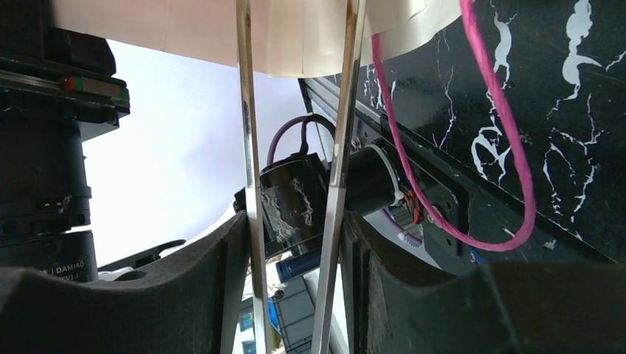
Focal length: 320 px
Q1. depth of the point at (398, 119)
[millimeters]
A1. Around 273 mm

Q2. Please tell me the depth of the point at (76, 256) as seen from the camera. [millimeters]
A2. Around 163 mm

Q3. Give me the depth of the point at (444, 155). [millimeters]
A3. Around 231 mm

